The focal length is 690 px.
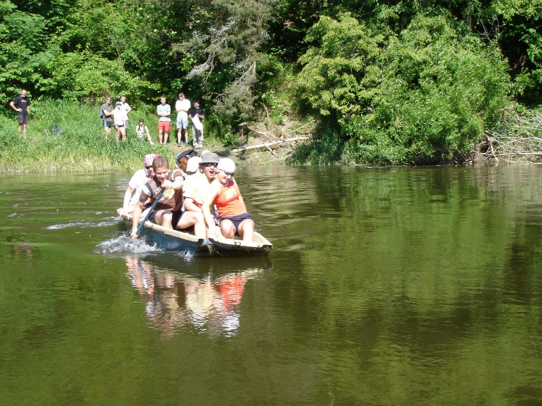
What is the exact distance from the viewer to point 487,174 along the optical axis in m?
18.6

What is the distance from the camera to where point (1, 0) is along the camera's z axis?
103 ft

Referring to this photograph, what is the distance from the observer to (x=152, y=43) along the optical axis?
30.5 metres

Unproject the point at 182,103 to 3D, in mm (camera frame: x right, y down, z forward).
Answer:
(-3410, -3855, 26609)

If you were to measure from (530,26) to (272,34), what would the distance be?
10.9m

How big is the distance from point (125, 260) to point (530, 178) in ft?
39.1

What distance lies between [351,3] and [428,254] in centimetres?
1891

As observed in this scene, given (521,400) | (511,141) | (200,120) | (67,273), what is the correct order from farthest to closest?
(200,120) → (511,141) → (67,273) → (521,400)

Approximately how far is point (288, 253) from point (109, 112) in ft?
55.3

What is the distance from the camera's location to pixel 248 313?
249 inches

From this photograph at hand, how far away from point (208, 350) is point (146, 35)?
27440 mm

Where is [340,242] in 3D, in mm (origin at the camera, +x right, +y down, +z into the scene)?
(963, 550, 9570)

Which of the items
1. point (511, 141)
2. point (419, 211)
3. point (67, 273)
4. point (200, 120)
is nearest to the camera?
point (67, 273)

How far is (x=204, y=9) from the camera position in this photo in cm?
2831

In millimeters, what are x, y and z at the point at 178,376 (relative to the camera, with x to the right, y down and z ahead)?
(-655, 1231, 4887)

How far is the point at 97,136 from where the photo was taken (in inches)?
938

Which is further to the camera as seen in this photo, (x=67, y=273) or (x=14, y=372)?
(x=67, y=273)

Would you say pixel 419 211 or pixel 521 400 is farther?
pixel 419 211

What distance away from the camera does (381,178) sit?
18781 millimetres

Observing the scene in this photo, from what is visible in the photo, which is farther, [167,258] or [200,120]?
[200,120]

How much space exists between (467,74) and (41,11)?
2109 centimetres

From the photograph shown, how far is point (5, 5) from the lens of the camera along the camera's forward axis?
30203mm

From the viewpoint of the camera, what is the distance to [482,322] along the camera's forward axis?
19.5 ft
